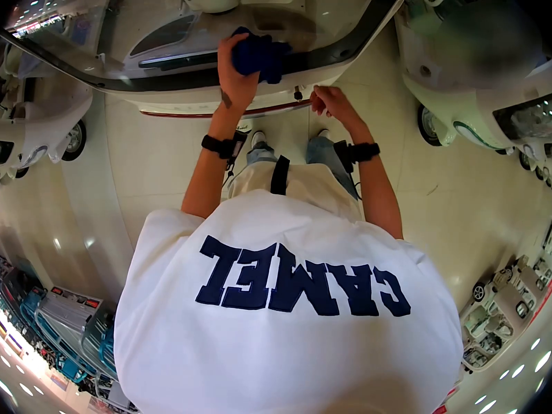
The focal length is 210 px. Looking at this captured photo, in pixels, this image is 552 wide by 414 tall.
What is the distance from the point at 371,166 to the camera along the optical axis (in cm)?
39.4

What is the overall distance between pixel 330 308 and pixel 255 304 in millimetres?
77

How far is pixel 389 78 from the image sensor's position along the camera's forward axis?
109.9cm

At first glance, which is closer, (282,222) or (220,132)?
(282,222)

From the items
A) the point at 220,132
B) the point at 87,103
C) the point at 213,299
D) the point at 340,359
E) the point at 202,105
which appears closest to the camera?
the point at 340,359

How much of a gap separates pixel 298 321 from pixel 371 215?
12.25 inches

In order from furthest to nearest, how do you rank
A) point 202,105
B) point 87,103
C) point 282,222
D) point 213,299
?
point 87,103
point 202,105
point 282,222
point 213,299

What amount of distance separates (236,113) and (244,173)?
0.596 feet

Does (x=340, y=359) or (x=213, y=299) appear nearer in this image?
(x=340, y=359)

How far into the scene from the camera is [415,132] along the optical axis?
4.688 ft

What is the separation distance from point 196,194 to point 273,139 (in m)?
1.201

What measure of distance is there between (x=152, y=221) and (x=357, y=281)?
0.342m

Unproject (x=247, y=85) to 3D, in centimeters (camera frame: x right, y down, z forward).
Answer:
(-4.5, -19.9, 30.4)

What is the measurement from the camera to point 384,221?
15.64 inches

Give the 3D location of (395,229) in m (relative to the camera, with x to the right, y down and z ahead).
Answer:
(0.248, 0.046, 0.388)

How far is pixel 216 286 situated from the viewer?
214 millimetres

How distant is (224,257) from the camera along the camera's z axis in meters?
0.253

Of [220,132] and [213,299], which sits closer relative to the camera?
[213,299]

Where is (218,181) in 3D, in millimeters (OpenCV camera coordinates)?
(-106, -48, 383)

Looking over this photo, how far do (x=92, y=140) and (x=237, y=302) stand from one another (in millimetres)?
2070

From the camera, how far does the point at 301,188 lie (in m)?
0.417

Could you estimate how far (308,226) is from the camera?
293 millimetres

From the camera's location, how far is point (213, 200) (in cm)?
38.1
